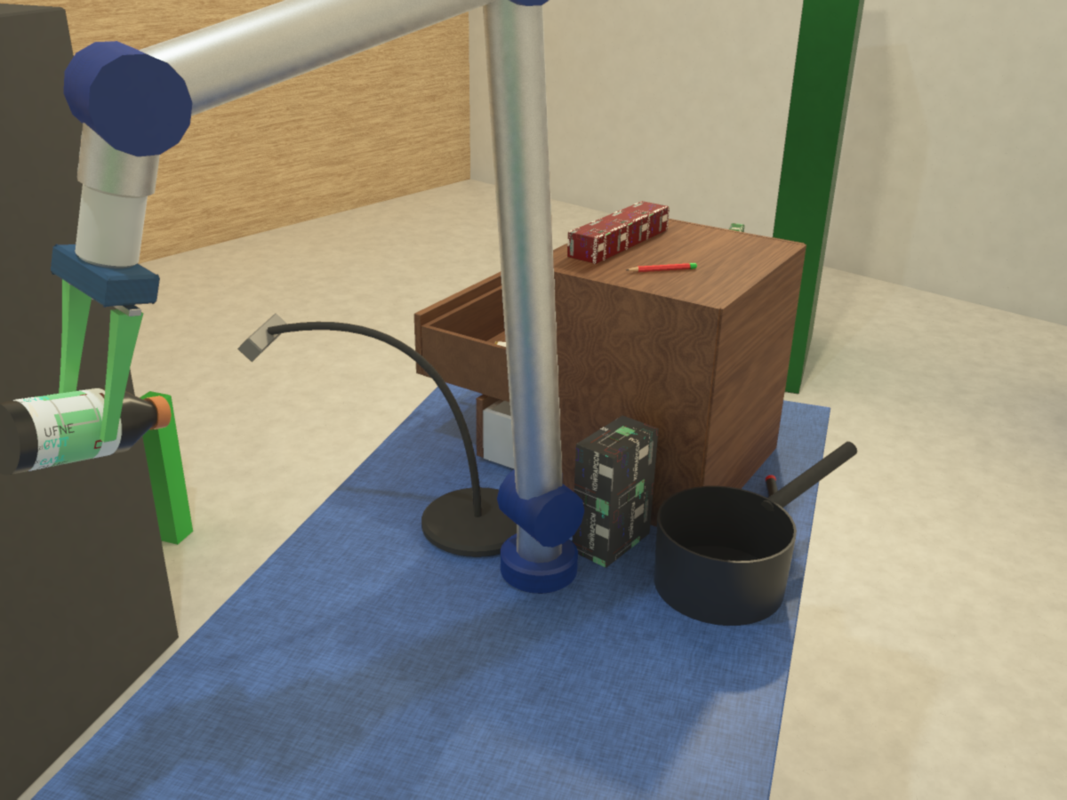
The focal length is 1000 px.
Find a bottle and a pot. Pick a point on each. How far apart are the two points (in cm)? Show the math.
Bottle: pixel (70, 428), depth ≈ 83.3 cm
Pot: pixel (731, 538), depth ≈ 133.3 cm
Difference in the image plane ≈ 67.2 cm
Depth difference = 133.3 − 83.3 = 50.0 cm
Total distance = √(difference in the image plane² + depth difference²) = √(67.2² + 50.0²) = 83.8 cm
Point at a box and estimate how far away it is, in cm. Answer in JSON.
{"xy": [617, 232], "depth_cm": 137.5}
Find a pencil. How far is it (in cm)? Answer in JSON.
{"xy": [664, 268], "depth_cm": 132.8}
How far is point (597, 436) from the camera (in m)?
1.277
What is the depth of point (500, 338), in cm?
167.1
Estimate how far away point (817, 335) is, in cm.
396.1
